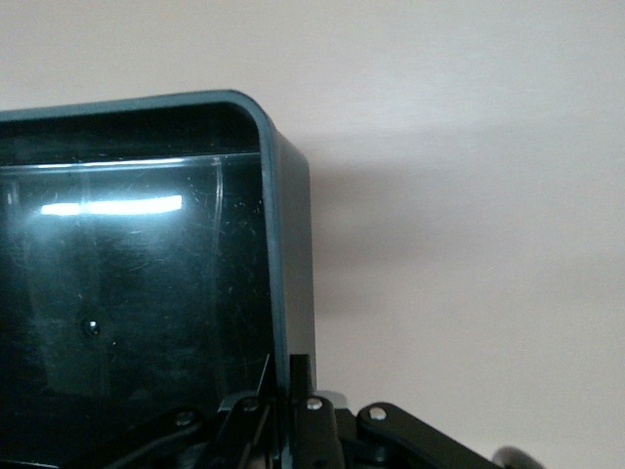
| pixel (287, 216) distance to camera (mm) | 137 |
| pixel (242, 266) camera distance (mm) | 227 |
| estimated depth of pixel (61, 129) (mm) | 145 |
